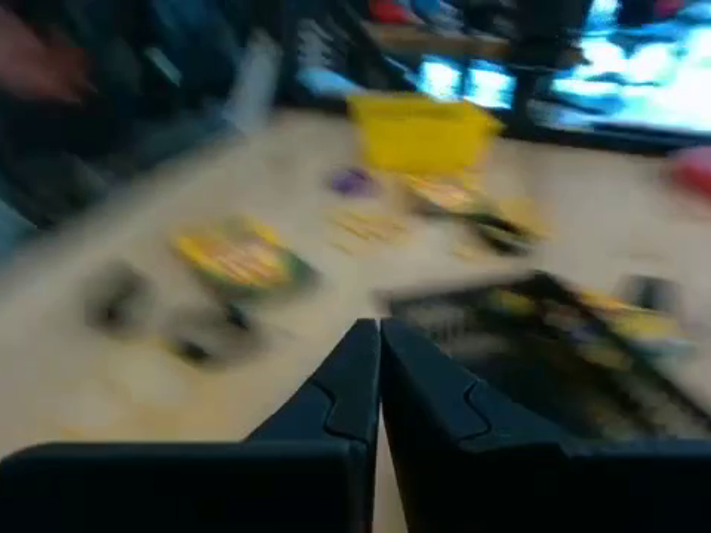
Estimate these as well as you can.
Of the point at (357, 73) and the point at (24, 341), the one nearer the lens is the point at (24, 341).
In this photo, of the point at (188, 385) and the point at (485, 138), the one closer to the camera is the point at (188, 385).
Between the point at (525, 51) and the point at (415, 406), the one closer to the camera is the point at (415, 406).
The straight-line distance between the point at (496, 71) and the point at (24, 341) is 624 millimetres.
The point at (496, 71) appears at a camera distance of 657 millimetres.
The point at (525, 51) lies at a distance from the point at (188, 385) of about 587 millimetres.
